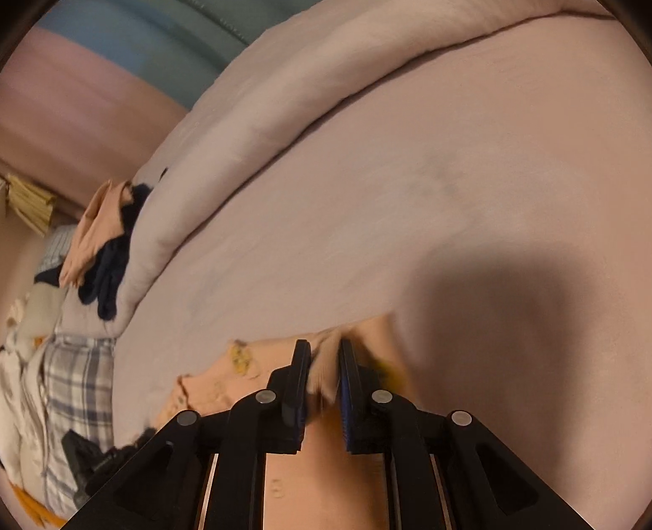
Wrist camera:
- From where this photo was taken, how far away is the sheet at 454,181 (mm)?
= 128
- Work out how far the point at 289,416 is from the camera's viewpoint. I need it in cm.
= 6.8
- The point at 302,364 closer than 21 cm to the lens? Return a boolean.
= true
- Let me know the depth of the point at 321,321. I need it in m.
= 0.148
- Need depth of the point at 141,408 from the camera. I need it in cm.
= 30.7
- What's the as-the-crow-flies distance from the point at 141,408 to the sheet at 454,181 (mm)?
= 513
